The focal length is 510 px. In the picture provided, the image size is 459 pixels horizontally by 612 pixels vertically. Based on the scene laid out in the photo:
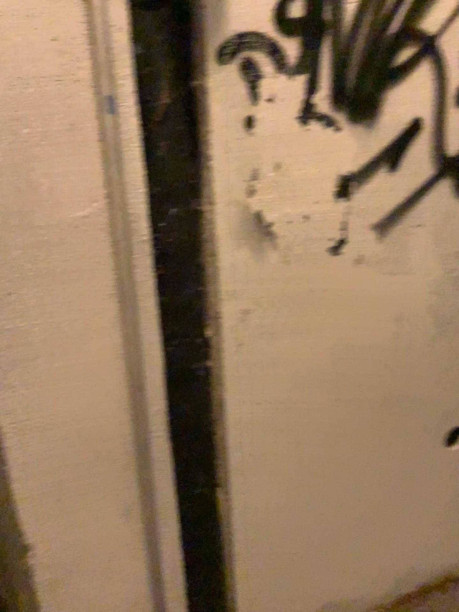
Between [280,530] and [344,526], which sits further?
[344,526]

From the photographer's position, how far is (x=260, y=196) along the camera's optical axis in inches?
38.8

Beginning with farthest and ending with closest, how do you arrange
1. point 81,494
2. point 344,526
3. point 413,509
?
point 413,509 → point 344,526 → point 81,494

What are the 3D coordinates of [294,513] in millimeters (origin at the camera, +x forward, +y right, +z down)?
(1291, 166, 543)

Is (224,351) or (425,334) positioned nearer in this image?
(224,351)

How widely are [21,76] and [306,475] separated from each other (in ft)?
3.45

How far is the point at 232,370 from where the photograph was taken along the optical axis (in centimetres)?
109

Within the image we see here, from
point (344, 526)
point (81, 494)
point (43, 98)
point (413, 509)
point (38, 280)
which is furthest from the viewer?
point (413, 509)

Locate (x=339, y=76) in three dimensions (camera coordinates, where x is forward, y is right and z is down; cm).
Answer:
(102, 22, -45)

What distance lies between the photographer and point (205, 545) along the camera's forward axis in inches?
47.7

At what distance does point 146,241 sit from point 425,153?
0.64 m

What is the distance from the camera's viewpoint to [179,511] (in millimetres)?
1175

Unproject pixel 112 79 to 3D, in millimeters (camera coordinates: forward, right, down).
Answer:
(823, -187, -355)

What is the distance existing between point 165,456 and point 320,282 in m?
0.50

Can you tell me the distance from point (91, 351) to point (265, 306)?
1.20 feet

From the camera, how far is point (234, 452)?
1151 millimetres

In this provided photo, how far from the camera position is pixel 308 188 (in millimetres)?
1040

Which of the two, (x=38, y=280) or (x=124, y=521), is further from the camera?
(x=124, y=521)

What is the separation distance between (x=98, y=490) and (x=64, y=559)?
0.16 meters

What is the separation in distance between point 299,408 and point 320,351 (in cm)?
14

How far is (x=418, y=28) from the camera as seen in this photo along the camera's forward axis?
105cm

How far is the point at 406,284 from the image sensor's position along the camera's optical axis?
119cm

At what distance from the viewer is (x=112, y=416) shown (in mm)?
990
